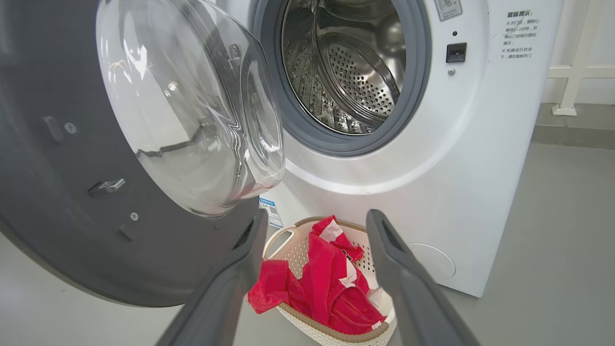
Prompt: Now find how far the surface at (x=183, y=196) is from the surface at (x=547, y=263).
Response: About 760 millimeters.

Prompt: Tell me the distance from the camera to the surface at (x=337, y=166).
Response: About 542 millimeters.

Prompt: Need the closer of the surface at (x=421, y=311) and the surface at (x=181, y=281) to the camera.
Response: The surface at (x=421, y=311).

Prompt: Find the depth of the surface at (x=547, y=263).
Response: About 537 millimeters.

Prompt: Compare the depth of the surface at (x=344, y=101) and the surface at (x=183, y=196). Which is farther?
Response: The surface at (x=344, y=101).

